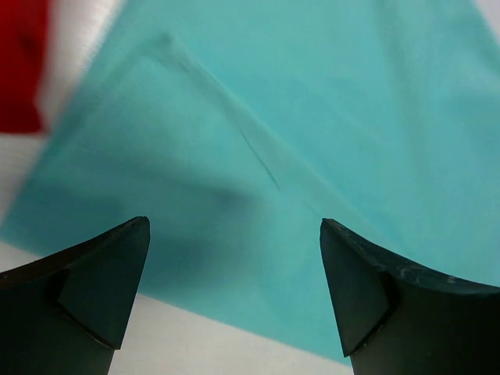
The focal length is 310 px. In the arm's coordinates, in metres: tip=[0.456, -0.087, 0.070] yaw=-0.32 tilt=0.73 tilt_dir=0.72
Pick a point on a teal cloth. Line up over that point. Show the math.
Teal cloth: at (235, 121)
Spot straight below the gripper: (200, 194)
Gap right in the picture: about 0.025 m
Gap up in the picture: about 0.046 m
Picture right, in the arm's axes = (cos(yaw), sin(yaw)) = (cos(-0.32), sin(-0.32)) = (0.949, -0.315)
Picture up, in the arm's axes = (-sin(yaw), cos(yaw)) = (0.315, 0.949)
Move = gap right * picture right + gap up * picture up = 0.025 * (0.949, -0.315) + 0.046 * (0.315, 0.949) = (0.038, 0.036) m
Target = tip + move = (0.456, -0.087) + (0.038, 0.036) = (0.494, -0.051) m
Distance to move = sqrt(0.038^2 + 0.036^2) = 0.052 m
Already lined up (within 0.02 m)? 0.052 >= 0.02, so no
